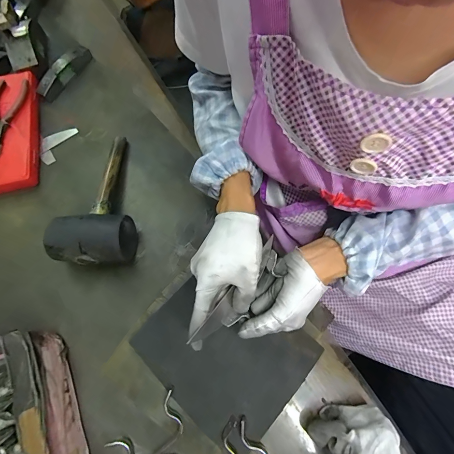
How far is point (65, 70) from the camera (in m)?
0.558
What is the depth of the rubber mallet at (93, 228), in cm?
44.5
